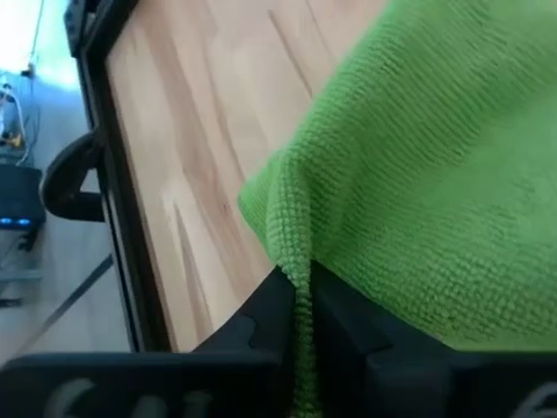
Input: nearer the camera? the point at (405, 36) or the point at (69, 128)
Answer in a sentence.
Output: Of the point at (405, 36) and the point at (69, 128), the camera is closer to the point at (405, 36).
Input: nearer the camera? the point at (270, 71) or the point at (294, 269)
Answer in a sentence.
Output: Of the point at (270, 71) and the point at (294, 269), the camera is closer to the point at (294, 269).
Input: nearer the camera? the point at (150, 279) or the point at (359, 266)
Answer in a sentence.
Output: Of the point at (150, 279) and the point at (359, 266), the camera is closer to the point at (359, 266).
Input: Give me the depth of the point at (382, 261). Round it. Answer in a sentence.
Output: The distance from the camera to the point at (382, 261) is 12 centimetres.
Input: What is the true 3D distance from the point at (150, 279) to the point at (294, 269)? Round it. Answer in a sentence.
Output: Measured in 3D, the distance from the point at (150, 279) to the point at (294, 269) is 21 centimetres.
